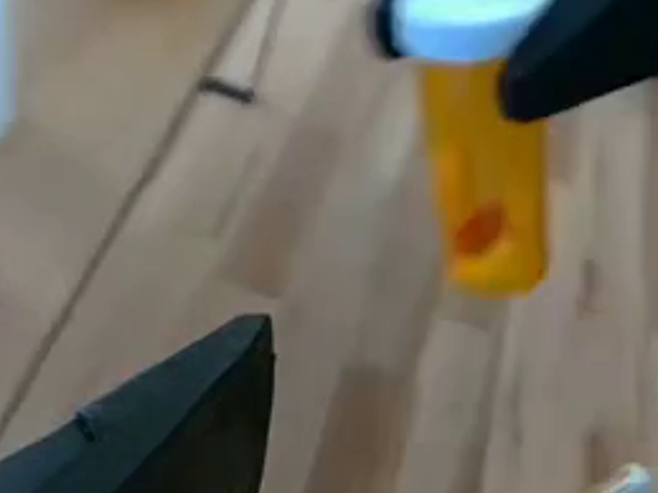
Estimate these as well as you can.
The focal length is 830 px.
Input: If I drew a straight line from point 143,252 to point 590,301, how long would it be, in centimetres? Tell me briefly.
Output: The vector from point 143,252 to point 590,301 has a length of 27.2 centimetres.
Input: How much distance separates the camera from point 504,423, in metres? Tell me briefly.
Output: The distance from the camera to point 504,423 is 0.446 metres.
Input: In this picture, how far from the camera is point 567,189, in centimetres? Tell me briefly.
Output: Seen from the camera, point 567,189 lies at a depth of 56.6 centimetres.
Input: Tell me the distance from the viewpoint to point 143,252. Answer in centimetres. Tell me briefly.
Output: The estimated depth of point 143,252 from the camera is 45.8 centimetres.
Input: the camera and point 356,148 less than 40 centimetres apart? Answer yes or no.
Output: no
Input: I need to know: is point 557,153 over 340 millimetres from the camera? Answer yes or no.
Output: yes
